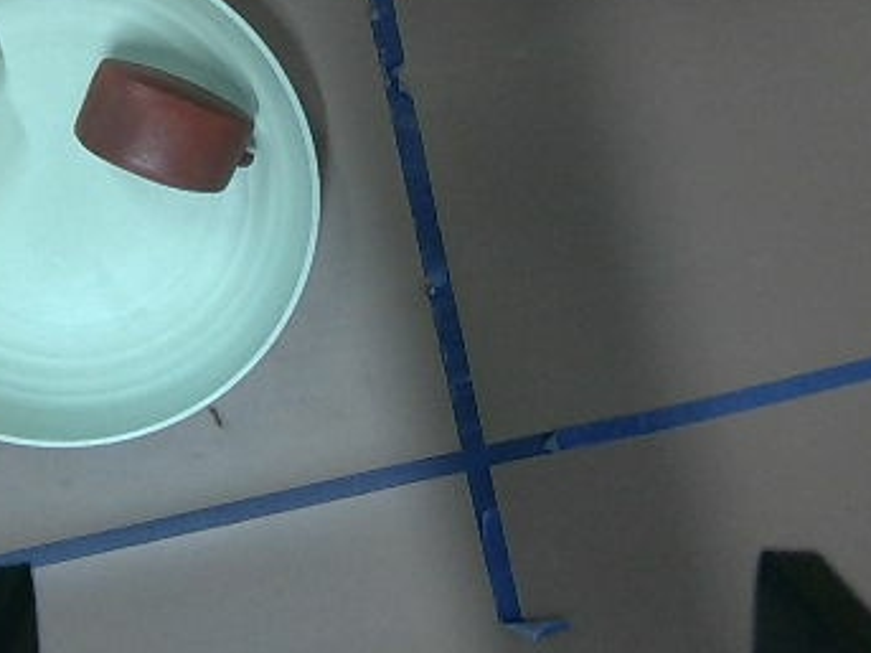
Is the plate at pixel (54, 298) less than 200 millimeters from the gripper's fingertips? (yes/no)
No
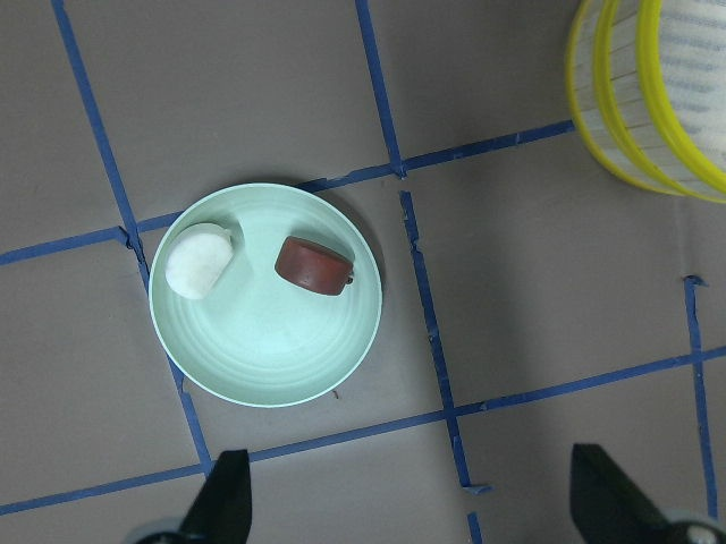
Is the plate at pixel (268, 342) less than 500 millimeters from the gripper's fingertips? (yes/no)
Yes
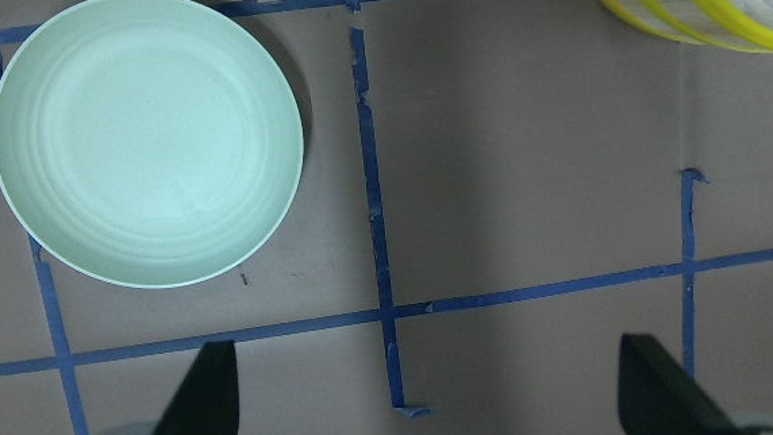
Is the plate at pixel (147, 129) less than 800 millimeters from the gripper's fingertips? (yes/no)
Yes
